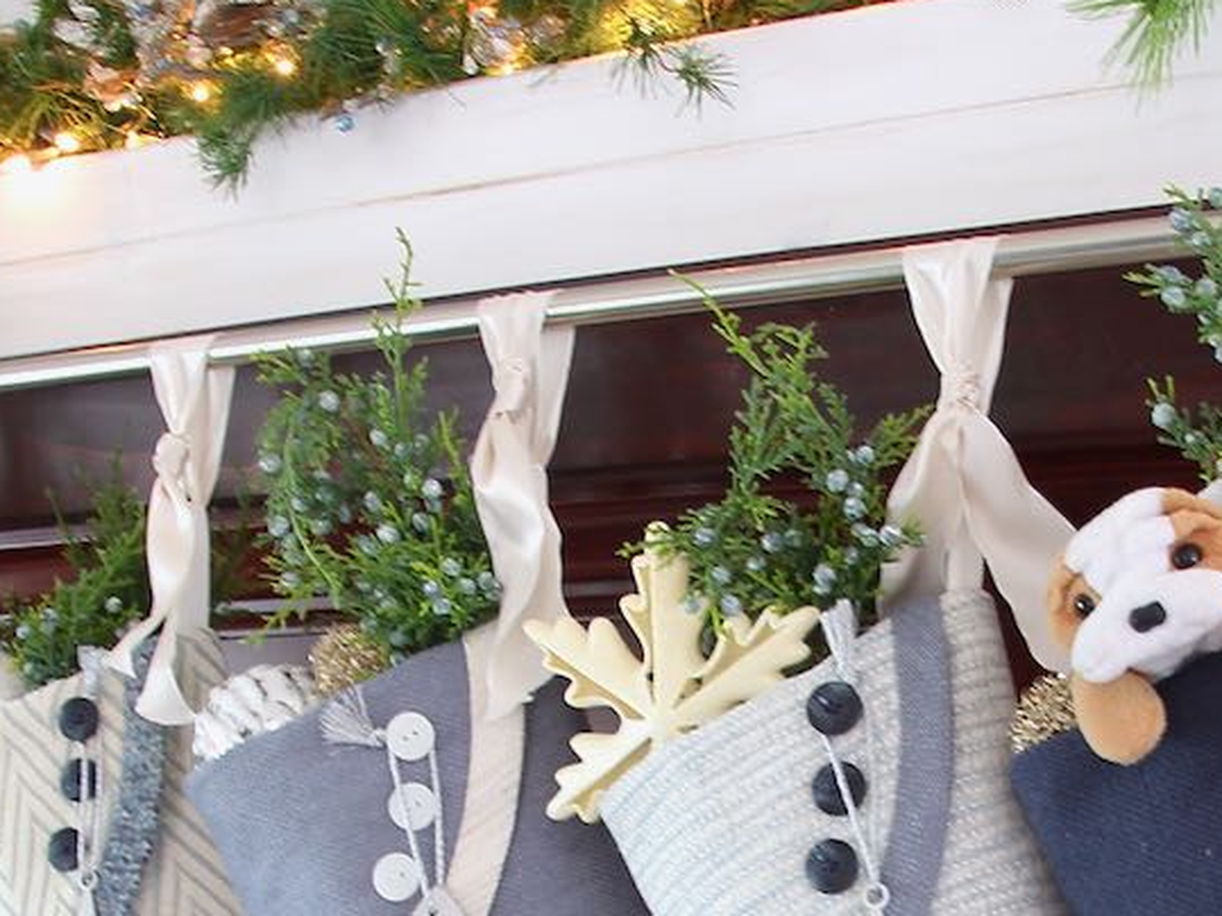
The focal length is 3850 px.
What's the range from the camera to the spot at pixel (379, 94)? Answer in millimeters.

2294 millimeters

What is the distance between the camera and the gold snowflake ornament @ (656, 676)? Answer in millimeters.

1960 millimeters

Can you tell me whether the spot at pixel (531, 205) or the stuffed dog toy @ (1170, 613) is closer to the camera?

The stuffed dog toy @ (1170, 613)

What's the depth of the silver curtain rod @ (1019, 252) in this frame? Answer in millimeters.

1928 millimeters

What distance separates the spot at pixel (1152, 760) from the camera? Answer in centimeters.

182.8 centimeters

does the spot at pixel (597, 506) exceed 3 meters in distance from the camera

No

